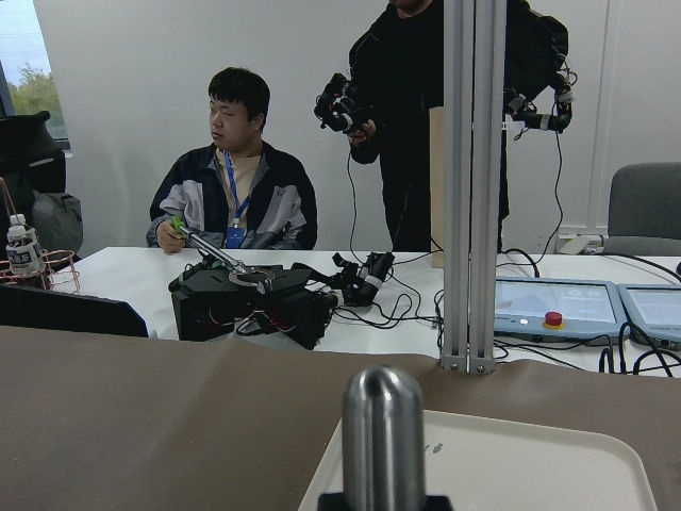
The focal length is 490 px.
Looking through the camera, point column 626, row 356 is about 839 mm away.
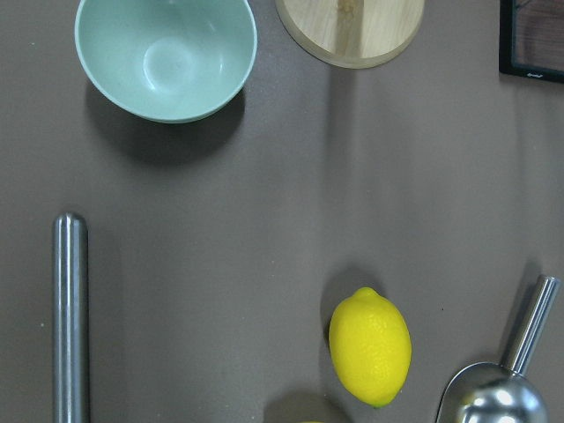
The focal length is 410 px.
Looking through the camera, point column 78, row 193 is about 341 mm away.
